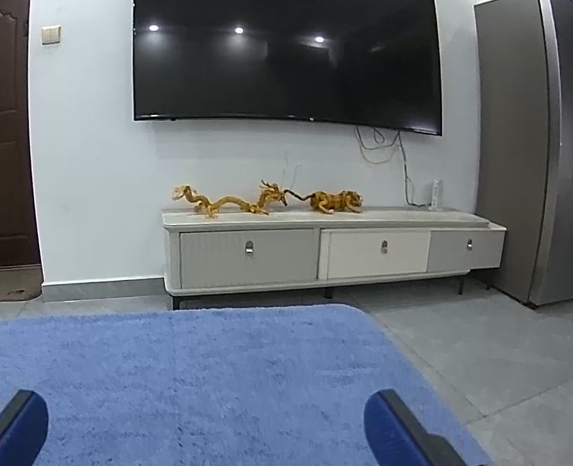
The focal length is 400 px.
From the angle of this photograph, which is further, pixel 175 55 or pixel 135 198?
pixel 135 198

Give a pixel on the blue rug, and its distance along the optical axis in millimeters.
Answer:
(200, 425), 343 millimeters

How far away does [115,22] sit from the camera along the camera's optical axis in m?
1.48

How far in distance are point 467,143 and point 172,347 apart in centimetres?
225.6

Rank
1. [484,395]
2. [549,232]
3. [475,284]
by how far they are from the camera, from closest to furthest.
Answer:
[484,395] → [549,232] → [475,284]

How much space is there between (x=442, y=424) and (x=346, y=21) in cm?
185.5

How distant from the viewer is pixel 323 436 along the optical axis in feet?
1.12

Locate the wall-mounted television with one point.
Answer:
[284,33]

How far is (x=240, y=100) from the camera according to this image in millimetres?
1677

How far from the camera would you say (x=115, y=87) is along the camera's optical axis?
5.085 ft

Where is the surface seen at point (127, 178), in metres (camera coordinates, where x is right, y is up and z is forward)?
(-0.687, 0.251, 1.651)

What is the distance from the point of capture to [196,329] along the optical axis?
1.739 ft

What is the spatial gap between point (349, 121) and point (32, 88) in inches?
57.64

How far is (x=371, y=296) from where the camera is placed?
1.98 metres

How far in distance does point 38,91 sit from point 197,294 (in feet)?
3.77

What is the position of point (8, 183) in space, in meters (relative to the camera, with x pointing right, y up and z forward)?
(-1.618, 0.344, 1.946)

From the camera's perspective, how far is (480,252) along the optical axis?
2.04 m

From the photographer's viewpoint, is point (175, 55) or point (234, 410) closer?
point (234, 410)

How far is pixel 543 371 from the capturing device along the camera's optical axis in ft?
4.29
